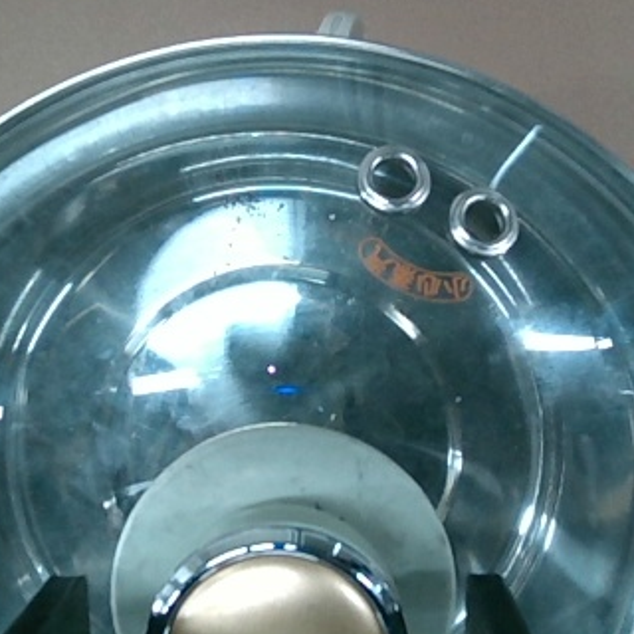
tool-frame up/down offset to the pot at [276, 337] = up: 5.5 cm
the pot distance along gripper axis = 2.0 cm
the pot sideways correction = left: 0.1 cm
